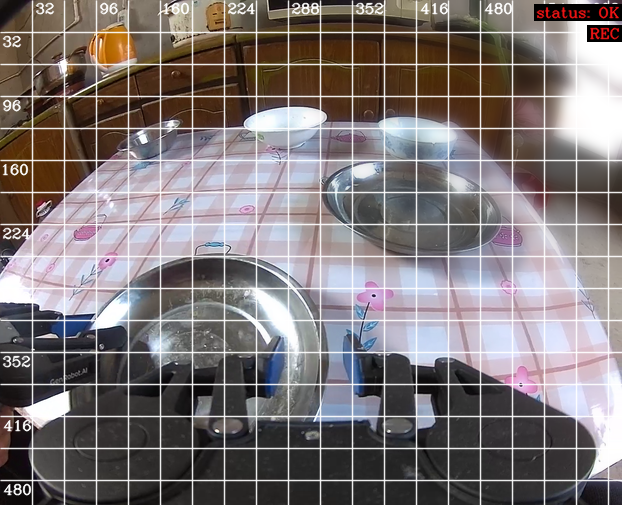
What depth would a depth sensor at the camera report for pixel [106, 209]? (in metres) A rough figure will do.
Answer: 0.40 m
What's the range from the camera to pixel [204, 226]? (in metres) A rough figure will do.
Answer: 0.33 m
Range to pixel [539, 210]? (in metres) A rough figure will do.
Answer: 0.90 m
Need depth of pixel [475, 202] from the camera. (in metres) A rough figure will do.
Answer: 0.31 m
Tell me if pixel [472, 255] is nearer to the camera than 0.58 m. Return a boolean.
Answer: true
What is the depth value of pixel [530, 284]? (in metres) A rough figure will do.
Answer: 0.24 m
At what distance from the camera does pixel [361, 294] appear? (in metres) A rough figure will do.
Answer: 0.25 m
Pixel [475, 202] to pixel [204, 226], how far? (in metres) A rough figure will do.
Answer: 0.33 m
